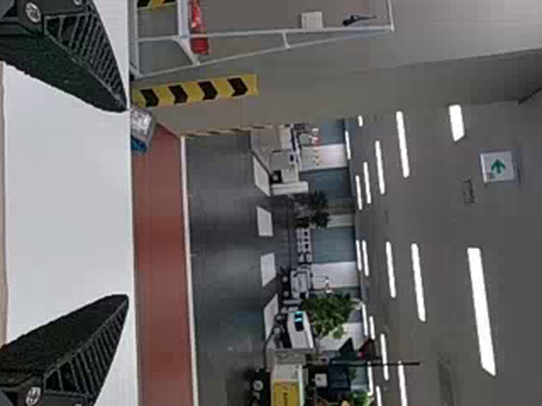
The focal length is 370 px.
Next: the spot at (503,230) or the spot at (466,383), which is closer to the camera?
The spot at (503,230).
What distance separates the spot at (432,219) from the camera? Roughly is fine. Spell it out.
Five hundred fifteen centimetres.
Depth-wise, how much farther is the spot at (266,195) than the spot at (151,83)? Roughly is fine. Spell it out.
Five hundred ninety-seven centimetres.
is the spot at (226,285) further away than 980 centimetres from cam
No.
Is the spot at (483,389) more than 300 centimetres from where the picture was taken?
Yes.
